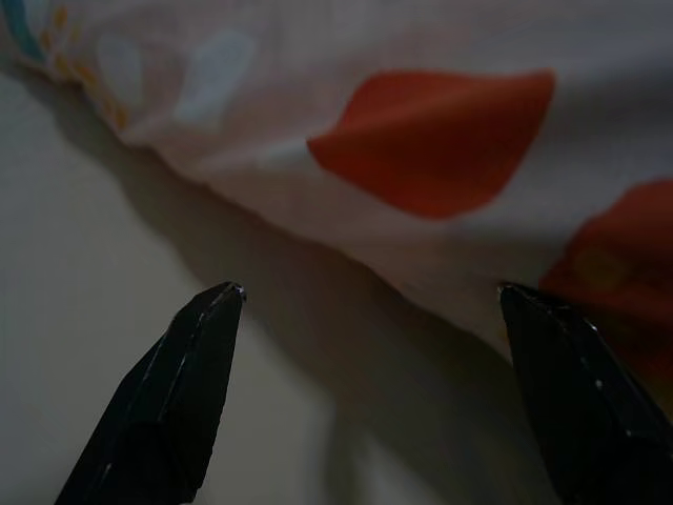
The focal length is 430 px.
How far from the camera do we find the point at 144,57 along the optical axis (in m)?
0.216

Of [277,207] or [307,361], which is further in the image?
[307,361]

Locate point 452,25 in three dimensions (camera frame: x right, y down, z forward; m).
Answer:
(0.028, -0.057, 0.107)

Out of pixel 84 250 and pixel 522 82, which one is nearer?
pixel 522 82

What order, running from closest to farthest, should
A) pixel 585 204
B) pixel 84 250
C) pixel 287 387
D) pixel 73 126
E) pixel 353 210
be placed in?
pixel 585 204, pixel 353 210, pixel 287 387, pixel 84 250, pixel 73 126

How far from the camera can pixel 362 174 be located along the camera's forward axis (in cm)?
12.6

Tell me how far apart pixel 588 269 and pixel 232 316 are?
0.079 metres

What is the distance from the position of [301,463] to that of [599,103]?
16.9 cm

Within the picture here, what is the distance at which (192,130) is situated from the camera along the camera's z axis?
0.193 m

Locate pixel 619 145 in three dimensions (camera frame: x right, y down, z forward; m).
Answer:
(0.052, -0.020, 0.079)

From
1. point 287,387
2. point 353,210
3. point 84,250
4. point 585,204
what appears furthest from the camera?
point 84,250

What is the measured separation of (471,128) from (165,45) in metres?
0.171

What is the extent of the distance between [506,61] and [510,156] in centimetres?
2.0

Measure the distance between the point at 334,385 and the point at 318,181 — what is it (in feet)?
0.354

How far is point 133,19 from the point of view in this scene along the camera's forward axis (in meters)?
0.212

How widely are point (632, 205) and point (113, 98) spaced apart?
27.5cm

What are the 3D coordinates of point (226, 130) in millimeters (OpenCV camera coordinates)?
(-47, -50, 177)

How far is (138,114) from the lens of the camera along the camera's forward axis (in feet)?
0.801

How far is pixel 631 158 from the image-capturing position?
0.257 feet

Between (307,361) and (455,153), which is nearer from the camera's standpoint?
(455,153)

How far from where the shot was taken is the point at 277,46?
0.152 meters

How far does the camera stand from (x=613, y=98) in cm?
7.7

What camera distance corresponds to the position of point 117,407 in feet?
0.221
